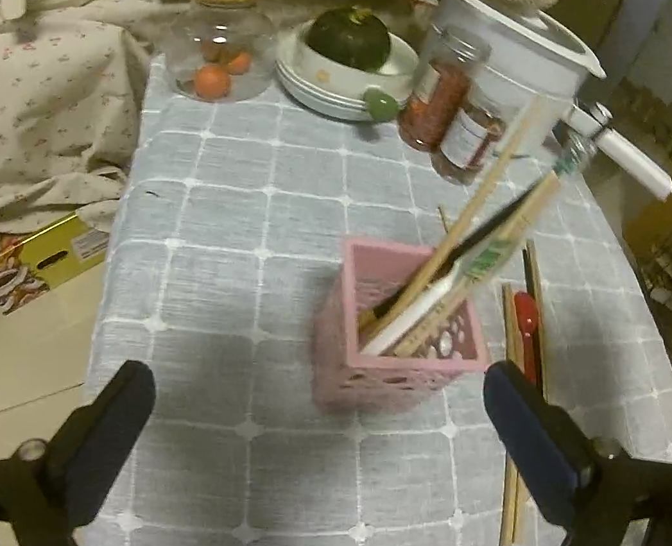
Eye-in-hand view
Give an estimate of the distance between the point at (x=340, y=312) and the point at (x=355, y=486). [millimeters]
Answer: about 120 millimeters
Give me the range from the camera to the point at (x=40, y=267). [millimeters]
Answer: about 484 millimeters
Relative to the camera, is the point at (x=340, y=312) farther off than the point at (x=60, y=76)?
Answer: no
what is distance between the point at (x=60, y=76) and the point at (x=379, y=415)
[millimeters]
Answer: about 486 millimeters
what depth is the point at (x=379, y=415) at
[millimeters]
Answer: about 259 millimeters
